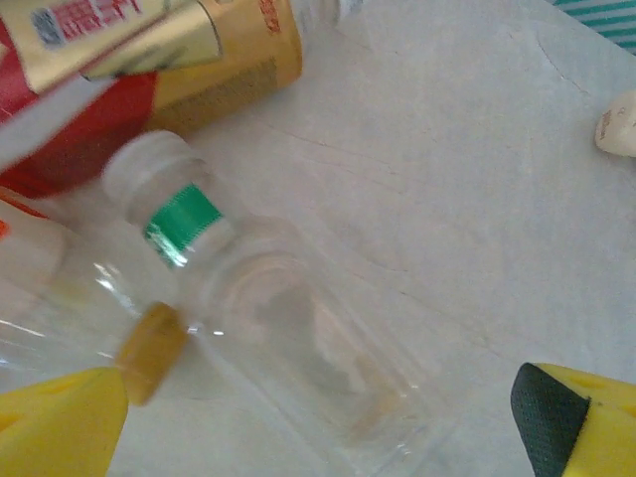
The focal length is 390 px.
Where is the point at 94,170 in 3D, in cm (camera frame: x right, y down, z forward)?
(-10.0, -3.2, 17.7)

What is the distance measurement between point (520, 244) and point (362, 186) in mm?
90

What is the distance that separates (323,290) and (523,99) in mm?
156

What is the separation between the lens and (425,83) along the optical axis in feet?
0.710

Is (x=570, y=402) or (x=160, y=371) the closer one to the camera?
(x=570, y=402)

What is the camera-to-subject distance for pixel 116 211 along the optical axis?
0.637 ft

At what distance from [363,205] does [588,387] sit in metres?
0.138

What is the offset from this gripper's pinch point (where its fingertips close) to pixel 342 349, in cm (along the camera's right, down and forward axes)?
(1.3, 1.9, 9.9)

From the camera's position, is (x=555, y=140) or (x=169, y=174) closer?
(x=169, y=174)

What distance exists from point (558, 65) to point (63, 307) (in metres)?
0.297

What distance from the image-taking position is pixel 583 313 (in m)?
0.203

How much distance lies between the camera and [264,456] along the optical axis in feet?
0.597

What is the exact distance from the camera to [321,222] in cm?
20.1

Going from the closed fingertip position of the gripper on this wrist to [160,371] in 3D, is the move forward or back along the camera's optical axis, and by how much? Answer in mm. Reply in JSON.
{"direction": "forward", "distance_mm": 55}

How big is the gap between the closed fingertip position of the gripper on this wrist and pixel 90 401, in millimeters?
49

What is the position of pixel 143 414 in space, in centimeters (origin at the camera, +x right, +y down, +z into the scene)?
(-7.9, 8.2, 18.1)

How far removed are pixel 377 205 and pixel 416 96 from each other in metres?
0.066

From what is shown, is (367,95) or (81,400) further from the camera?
(367,95)

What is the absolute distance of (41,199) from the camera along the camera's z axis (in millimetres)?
193

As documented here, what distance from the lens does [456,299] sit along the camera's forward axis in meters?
0.199

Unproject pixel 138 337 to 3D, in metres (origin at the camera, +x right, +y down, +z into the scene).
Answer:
(-0.066, 0.037, 0.146)

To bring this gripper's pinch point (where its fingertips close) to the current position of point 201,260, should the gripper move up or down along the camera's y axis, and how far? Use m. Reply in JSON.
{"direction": "up", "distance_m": 0.027}

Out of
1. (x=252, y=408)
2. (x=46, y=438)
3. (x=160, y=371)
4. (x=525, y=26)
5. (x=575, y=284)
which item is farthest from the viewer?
(x=525, y=26)

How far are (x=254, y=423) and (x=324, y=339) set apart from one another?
5.1 centimetres

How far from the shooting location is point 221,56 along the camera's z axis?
0.153 m

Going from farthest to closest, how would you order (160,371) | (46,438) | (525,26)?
(525,26) → (160,371) → (46,438)

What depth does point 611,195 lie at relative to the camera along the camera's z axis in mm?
214
